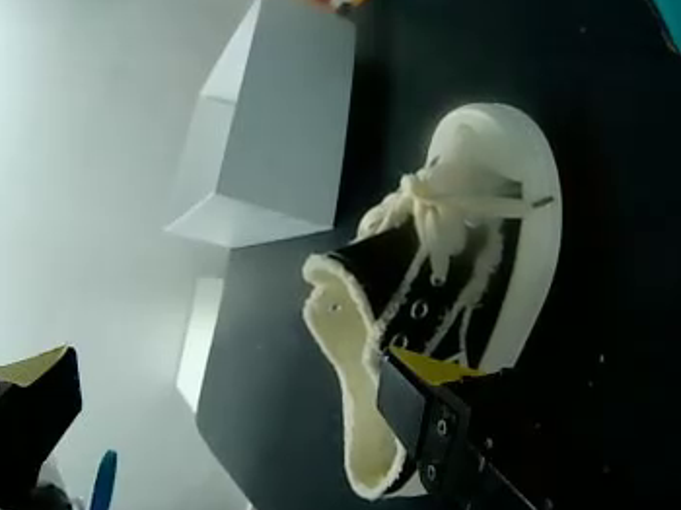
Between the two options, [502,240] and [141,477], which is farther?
[141,477]

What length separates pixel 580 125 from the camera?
216 mm

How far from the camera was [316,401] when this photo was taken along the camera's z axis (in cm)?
40.4

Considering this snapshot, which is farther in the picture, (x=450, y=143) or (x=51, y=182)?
(x=51, y=182)

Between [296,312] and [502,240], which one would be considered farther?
[296,312]

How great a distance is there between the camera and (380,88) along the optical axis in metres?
0.44

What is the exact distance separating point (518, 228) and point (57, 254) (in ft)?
5.14

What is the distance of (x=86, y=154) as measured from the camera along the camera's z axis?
133.9cm

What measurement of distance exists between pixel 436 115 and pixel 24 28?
6.025ft

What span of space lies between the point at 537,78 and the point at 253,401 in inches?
19.62

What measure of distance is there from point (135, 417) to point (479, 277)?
1.62m

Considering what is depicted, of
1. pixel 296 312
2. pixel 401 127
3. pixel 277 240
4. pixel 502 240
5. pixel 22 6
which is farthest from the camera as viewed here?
pixel 22 6

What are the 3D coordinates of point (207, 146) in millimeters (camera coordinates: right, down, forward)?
(-257, -212, 755)

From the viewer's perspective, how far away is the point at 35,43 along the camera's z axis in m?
1.21

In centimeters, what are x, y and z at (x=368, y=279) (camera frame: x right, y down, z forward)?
(1.4, 1.2, 19.7)

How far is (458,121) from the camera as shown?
23.2 centimetres

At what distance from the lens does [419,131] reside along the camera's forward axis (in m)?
0.36

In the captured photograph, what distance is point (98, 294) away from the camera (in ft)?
4.46

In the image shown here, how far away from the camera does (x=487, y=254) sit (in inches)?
8.25

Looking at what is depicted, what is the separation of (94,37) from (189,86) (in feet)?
1.62

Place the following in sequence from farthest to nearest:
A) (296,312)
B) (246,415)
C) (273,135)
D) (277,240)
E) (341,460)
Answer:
(277,240), (246,415), (296,312), (273,135), (341,460)

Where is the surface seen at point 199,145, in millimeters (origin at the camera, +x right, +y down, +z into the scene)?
(-271, -215, 747)

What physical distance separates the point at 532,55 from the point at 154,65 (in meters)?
1.67
